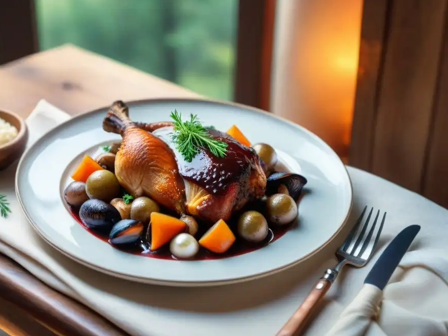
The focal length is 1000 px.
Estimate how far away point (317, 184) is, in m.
0.90
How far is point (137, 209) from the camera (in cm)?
83.7
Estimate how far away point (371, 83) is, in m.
1.18
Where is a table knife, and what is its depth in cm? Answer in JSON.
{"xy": [391, 257], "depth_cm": 79.4}
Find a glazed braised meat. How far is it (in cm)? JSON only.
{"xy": [180, 175], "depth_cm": 86.4}
